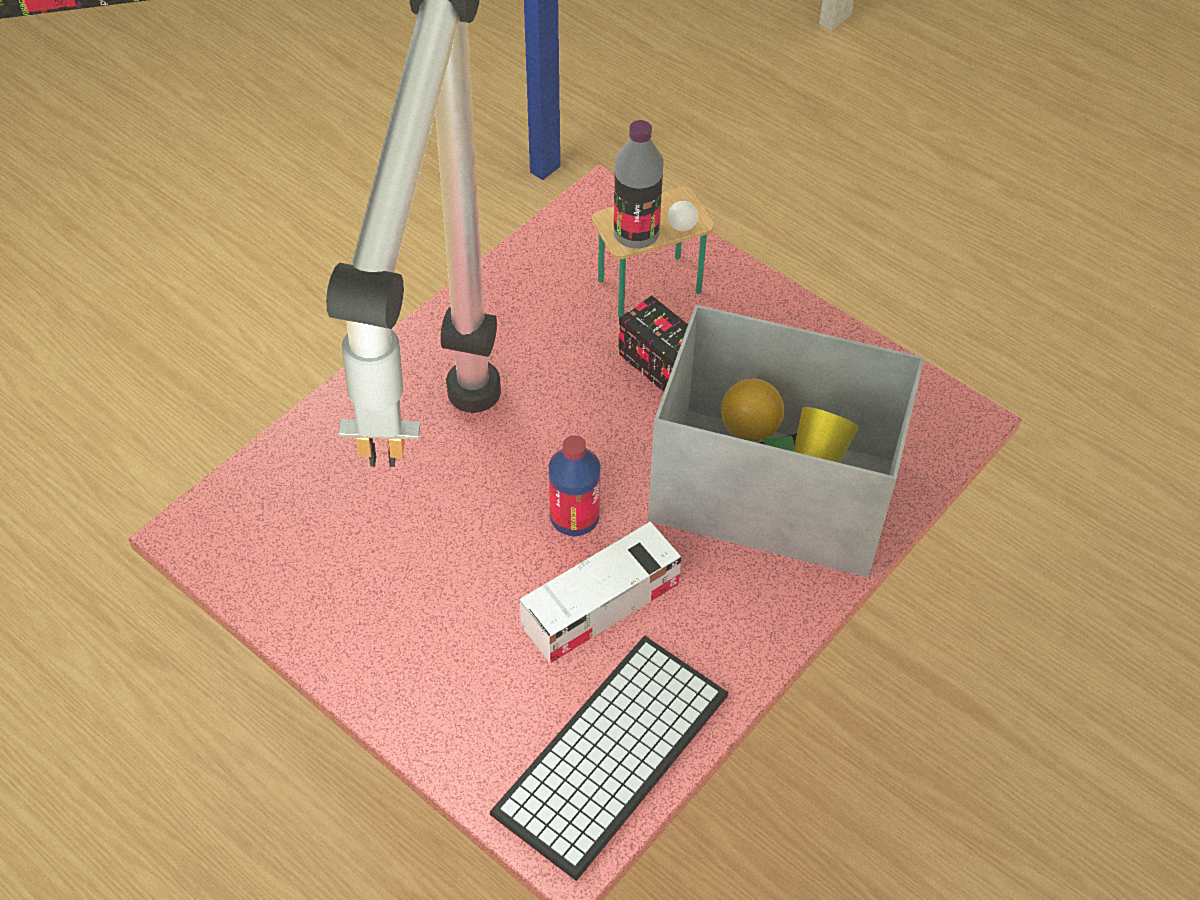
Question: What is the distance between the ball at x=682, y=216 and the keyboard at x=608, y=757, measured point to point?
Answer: Approximately 0.77 m

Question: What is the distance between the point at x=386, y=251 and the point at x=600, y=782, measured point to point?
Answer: Approximately 0.68 m

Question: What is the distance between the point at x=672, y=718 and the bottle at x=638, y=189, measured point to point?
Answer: Approximately 0.71 m

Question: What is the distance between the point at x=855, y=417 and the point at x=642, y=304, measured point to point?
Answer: Approximately 0.35 m

